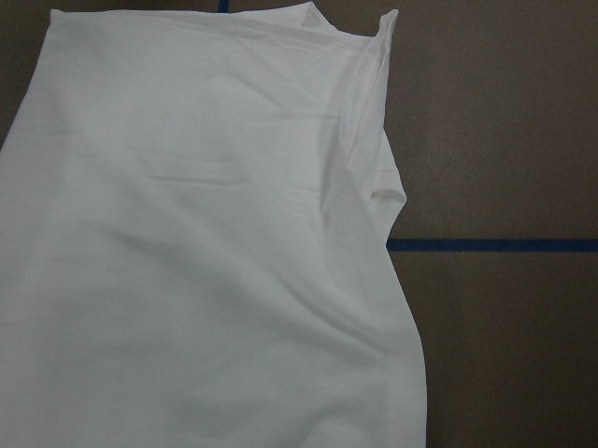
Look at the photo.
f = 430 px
By how much does the camera's distance to point (106,14) exceed its distance to the shirt at (206,244)? Reply in plain English. 0.119 m.
depth of point (471,39)
Reply in plain English. Somewhere near 0.398 m.
Point (453,385): less than 0.1 m from camera? Write 1 for yes and 0 for no. 0
dist point (109,99) to the shirt at (206,244)? Reply in plain English. Around 0.176 m.
